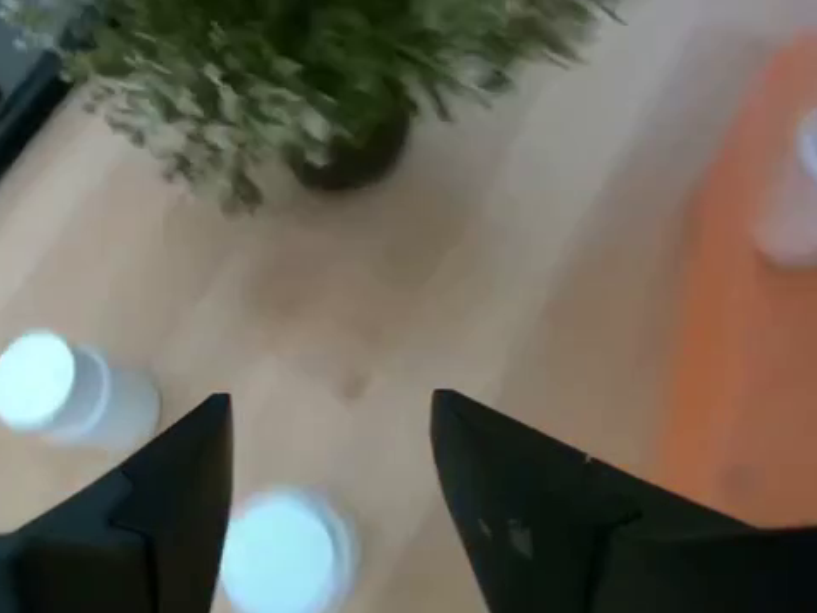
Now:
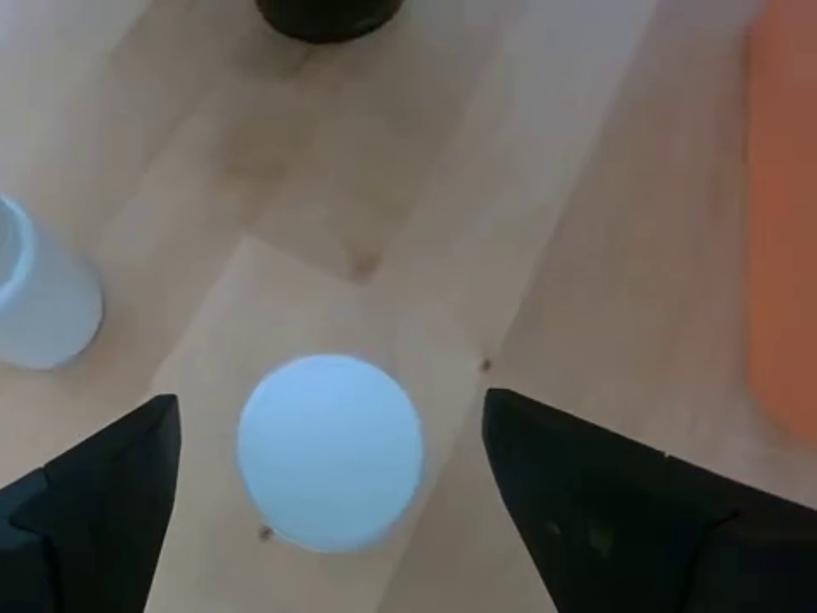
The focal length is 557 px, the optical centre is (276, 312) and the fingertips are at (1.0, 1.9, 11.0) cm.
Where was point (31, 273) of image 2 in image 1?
[109, 402]
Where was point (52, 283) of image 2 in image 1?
[123, 403]
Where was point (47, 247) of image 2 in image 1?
[118, 378]
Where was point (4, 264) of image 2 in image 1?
[91, 400]
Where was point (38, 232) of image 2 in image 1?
[112, 370]
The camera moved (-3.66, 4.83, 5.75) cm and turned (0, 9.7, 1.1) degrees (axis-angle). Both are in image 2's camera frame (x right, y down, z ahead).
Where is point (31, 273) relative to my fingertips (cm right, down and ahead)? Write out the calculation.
Same point in image 1: (109, 402)
Lens distortion: small
Corrected for the turn = (109, 402) rotated by (0, -9.7, -1.1) degrees = (2, 413)
Parallax in y = 413 - 273 = 140 px
Pixels from centre = 413 - 312 = 101 px
Depth = (focal length · move down - pixels from centre · move ahead) / parallax = (557 · 4.83 - 101 · 5.75) / 140 = (2690.31 - 580.75) / 140 = 2109.56 / 140 = 15.1 cm
Right of the camera = (x - centre x) · depth / focal length = (31 - 276) · 15.1 / 557 = -6.6 cm
Down from the camera = (y - centre y) · depth / focal length = (273 - 312) · 15.1 / 557 = -1.1 cm
Offset = (right, down, depth) - fingertips = (-6.6, -1.1, 15.1) - (1.0, 1.9, 11.0) = (-7.6, -3.0, 4.1) cm
Between the fingers? no
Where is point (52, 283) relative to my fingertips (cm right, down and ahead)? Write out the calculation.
Same point in image 1: (123, 403)
Lens distortion: small
Corrected for the turn = (123, 403) rotated by (0, -9.7, -1.1) degrees = (18, 413)
Parallax in y = 413 - 283 = 130 px
Pixels from centre = 413 - 312 = 101 px
Depth = (focal length · move down - pixels from centre · move ahead) / parallax = (557 · 4.83 - 101 · 5.75) / 130 = (2690.31 - 580.75) / 130 = 2109.56 / 130 = 16.2 cm
Right of the camera = (x - centre x) · depth / focal length = (52 - 276) · 16.2 / 557 = -6.5 cm
Down from the camera = (y - centre y) · depth / focal length = (283 - 312) · 16.2 / 557 = -0.8 cm
Offset = (right, down, depth) - fingertips = (-6.5, -0.8, 16.2) - (1.0, 1.9, 11.0) = (-7.5, -2.7, 5.2) cm
Between the fingers? no
